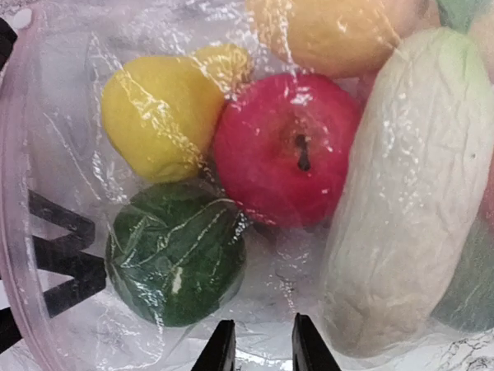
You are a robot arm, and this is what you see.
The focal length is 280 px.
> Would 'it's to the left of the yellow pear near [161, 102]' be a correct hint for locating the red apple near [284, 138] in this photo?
no
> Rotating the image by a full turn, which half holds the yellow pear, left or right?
left
